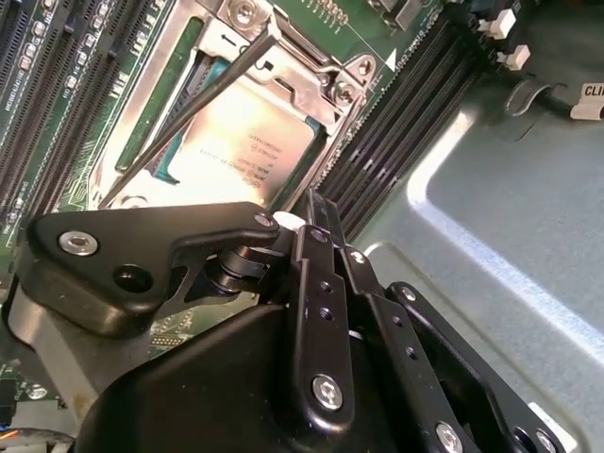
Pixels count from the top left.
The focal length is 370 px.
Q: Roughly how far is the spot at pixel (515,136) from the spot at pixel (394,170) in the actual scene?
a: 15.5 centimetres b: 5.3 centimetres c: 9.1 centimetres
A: b
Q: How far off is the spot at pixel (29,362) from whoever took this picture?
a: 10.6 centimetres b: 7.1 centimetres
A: b
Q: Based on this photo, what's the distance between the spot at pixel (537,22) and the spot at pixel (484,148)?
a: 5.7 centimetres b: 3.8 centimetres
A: a
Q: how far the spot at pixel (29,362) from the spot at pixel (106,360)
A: 2.1 centimetres
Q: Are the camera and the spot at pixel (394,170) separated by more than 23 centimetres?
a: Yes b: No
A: b
